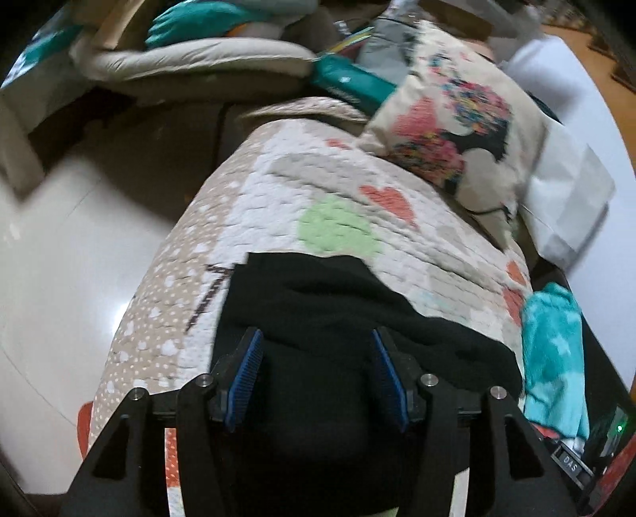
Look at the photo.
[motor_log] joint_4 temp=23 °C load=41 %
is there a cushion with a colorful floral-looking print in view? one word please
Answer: yes
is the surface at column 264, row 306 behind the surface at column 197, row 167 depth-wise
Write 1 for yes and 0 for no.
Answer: 0
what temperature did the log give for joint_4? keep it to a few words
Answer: 23 °C
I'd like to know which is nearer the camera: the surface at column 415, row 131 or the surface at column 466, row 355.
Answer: surface at column 466, row 355
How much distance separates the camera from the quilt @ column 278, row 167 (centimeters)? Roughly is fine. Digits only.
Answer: 27
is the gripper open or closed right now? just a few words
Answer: it's open
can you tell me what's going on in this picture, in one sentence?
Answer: a black gripper with blue pads is held over a dark piece of cloth lying on a patterned quilt, with a printed cushion, a turquoise cloth and other soft items around it.
